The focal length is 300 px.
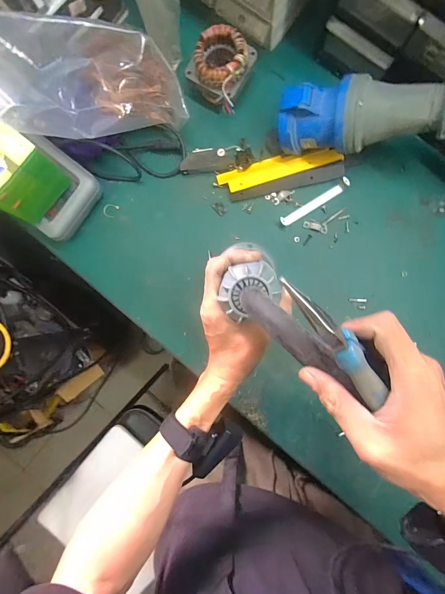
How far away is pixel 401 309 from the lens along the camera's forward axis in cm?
50.3

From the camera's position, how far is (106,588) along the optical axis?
10.53 inches

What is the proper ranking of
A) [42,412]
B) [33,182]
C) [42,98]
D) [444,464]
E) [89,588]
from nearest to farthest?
[444,464] < [89,588] < [42,98] < [33,182] < [42,412]

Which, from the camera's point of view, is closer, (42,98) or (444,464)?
(444,464)

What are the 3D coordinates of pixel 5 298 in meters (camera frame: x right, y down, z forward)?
(-0.666, 0.003, 0.931)

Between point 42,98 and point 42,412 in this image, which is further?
point 42,412

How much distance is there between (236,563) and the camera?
0.349m

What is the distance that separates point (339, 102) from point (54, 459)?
156.5cm

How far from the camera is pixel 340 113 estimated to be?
396 mm

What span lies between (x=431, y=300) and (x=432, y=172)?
0.208 metres

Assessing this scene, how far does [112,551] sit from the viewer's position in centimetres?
27.7

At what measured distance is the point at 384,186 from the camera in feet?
1.629

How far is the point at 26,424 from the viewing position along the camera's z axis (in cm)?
128.0

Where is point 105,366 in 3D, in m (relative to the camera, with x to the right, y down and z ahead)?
(-0.490, 0.293, 1.271)

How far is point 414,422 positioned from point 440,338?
0.380 m

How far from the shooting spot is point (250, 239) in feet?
1.735

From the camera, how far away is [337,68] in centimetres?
50.1

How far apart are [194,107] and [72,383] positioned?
1.024 m

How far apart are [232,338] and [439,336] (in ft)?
1.265

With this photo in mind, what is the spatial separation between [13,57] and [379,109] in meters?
0.479

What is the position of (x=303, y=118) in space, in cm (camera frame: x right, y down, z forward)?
(11.4, -25.2, 42.7)

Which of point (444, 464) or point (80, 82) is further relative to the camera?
point (80, 82)

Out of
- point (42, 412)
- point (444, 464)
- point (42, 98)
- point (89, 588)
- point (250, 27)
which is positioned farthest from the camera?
point (42, 412)
